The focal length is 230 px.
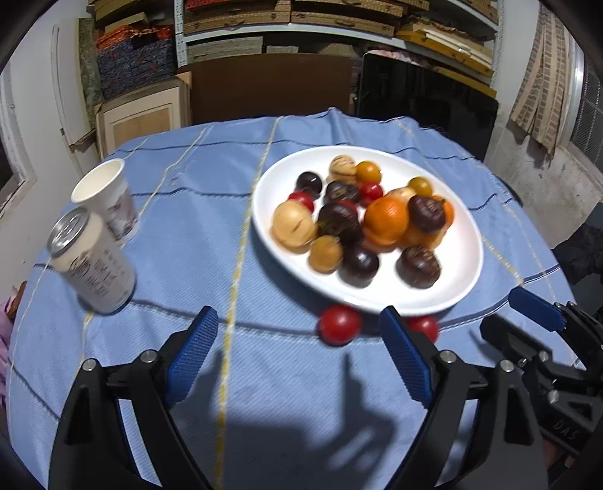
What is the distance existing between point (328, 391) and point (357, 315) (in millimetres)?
60

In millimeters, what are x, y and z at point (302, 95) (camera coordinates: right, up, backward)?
(21, 770, -989)

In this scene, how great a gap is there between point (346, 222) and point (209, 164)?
10.02 inches

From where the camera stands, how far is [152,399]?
0.05m

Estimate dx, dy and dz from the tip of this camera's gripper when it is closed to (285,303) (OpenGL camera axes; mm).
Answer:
(-10, -10, -56)

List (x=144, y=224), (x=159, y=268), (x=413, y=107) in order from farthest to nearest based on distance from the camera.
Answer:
(x=413, y=107)
(x=144, y=224)
(x=159, y=268)

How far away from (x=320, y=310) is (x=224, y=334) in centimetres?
7.9

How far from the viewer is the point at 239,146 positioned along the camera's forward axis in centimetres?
37.5

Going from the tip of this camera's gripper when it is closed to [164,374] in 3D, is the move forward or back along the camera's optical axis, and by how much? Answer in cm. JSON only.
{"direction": "back", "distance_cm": 6.8}

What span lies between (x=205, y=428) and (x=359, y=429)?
0.11 metres

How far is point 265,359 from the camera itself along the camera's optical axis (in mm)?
156

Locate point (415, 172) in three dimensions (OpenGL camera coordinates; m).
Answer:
(0.168, 0.108, -0.289)

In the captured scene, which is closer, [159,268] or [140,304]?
[140,304]

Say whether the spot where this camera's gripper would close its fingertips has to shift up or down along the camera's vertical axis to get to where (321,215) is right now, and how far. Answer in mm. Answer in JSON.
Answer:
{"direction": "up", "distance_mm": 64}

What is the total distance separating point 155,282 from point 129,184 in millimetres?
227

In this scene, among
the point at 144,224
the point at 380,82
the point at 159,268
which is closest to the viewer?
the point at 159,268

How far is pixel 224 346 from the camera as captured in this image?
16.0 centimetres

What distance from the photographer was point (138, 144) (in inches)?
16.13

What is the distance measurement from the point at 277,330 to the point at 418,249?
141 mm

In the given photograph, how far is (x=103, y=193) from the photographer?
0.533 ft

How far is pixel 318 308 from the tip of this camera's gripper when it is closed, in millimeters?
58

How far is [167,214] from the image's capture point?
252 mm

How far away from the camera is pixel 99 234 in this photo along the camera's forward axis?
0.13 m

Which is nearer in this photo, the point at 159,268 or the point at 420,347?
the point at 420,347

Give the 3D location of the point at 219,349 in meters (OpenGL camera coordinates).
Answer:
(-0.060, -0.077, -0.158)

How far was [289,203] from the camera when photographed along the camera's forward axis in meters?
0.20
